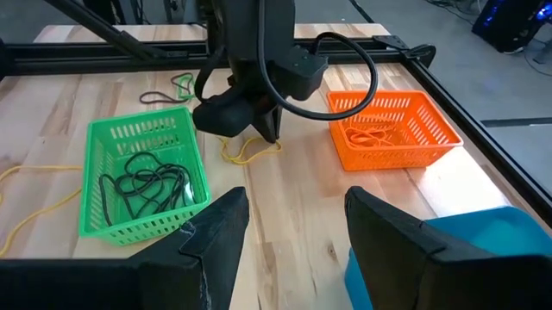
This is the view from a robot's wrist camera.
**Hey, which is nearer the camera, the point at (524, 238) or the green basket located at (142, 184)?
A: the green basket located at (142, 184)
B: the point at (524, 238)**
B

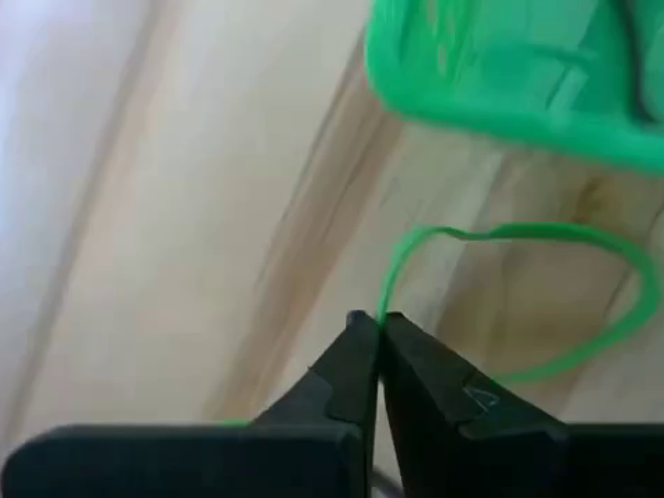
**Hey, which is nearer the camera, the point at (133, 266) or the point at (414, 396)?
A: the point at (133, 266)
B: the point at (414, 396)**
B

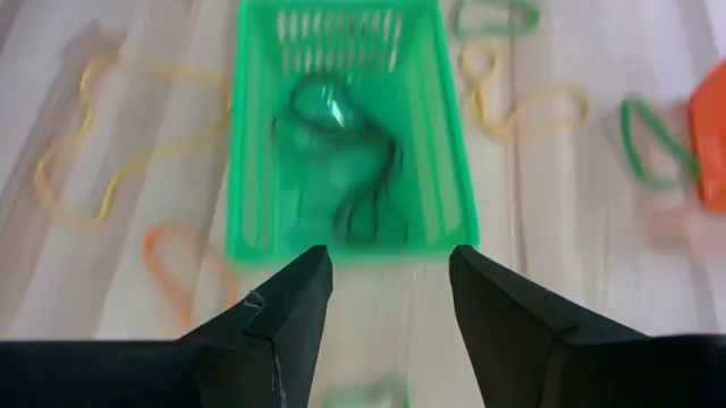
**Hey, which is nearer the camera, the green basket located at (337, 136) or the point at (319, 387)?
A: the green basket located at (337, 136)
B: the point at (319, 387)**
B

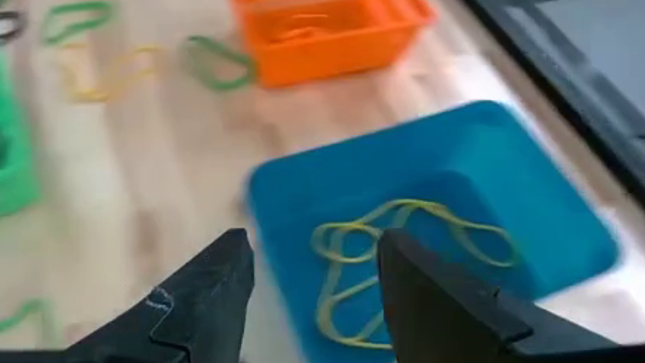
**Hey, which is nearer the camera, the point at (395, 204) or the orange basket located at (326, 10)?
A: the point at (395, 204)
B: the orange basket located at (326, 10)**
A

